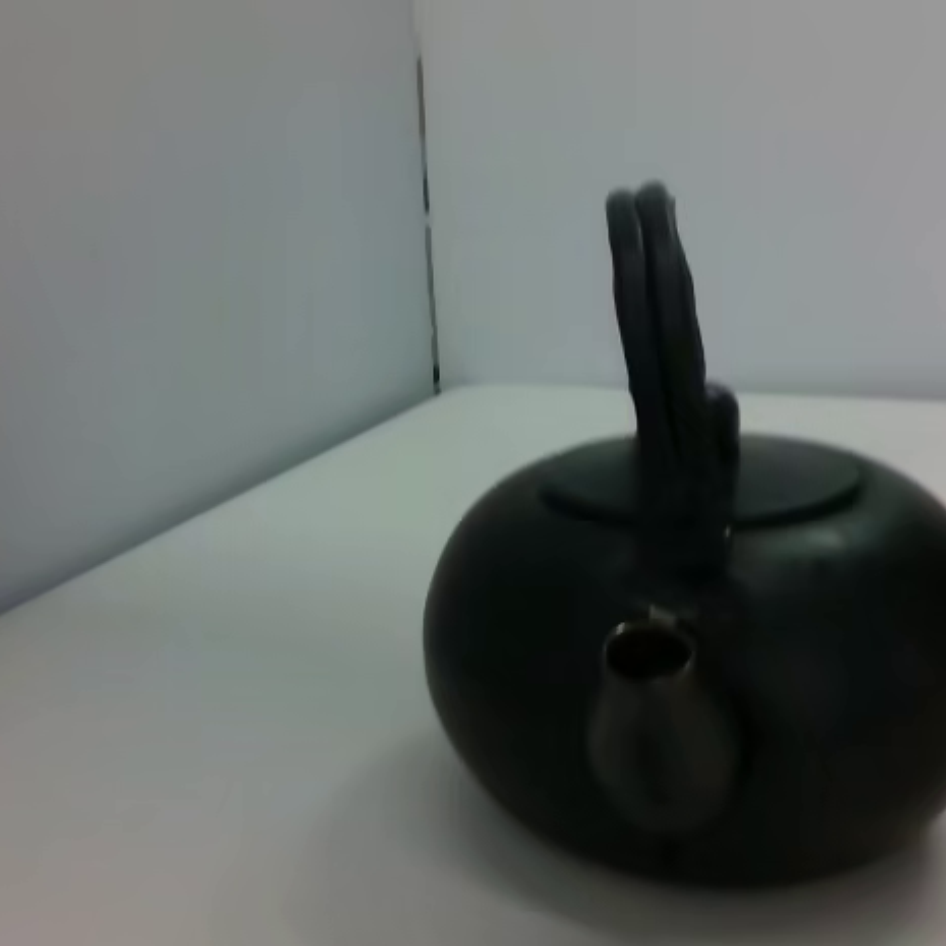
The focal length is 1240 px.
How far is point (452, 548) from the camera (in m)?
0.305
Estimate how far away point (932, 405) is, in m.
0.643
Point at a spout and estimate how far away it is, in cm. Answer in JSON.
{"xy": [664, 737], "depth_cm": 21.4}
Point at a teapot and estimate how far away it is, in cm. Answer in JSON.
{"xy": [645, 696], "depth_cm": 20.6}
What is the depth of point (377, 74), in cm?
69.3
